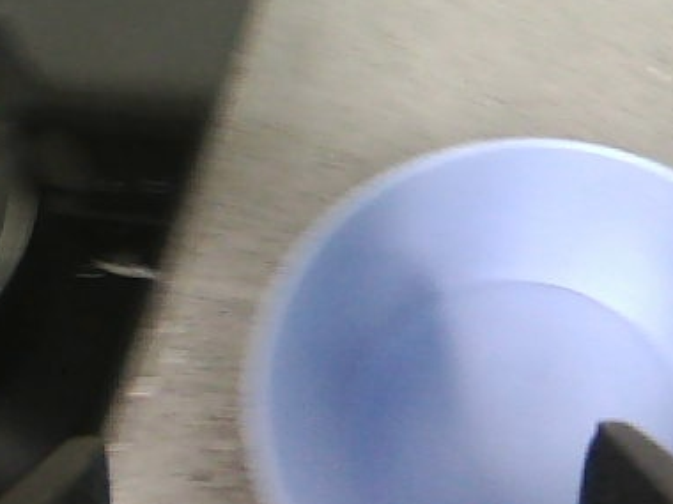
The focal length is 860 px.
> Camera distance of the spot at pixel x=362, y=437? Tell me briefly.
Its depth is about 279 mm.
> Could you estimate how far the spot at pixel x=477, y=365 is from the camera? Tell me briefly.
Around 291 mm.
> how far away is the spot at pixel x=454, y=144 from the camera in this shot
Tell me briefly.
Somewhere near 347 mm.
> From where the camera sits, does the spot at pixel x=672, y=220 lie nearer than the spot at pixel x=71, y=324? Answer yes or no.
Yes.
